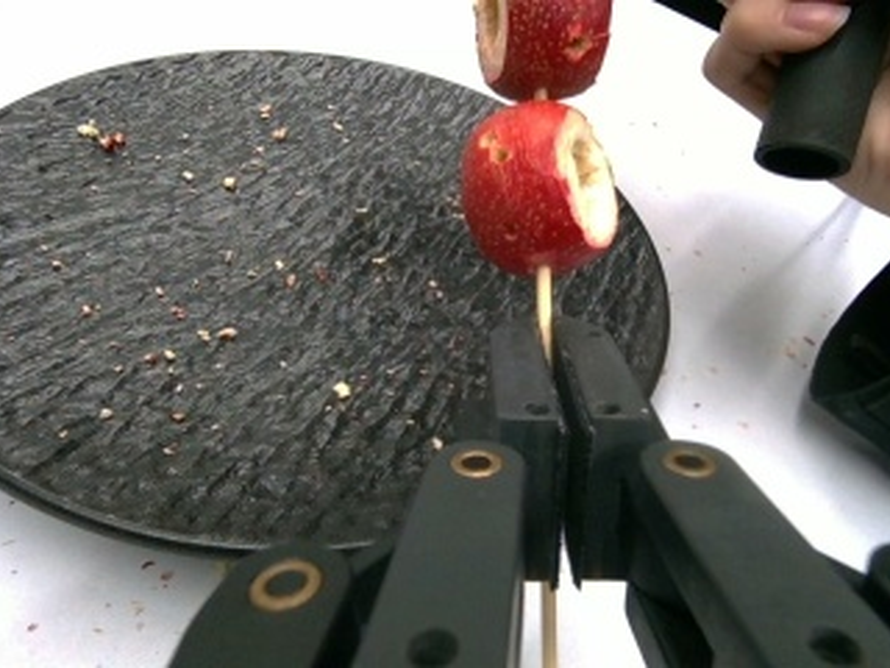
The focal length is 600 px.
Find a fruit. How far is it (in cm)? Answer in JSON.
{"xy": [540, 204], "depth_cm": 9.4}
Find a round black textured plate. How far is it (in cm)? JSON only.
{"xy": [90, 260], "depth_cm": 16.0}
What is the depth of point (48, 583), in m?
0.12
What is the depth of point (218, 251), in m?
0.18
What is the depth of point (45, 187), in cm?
16.9
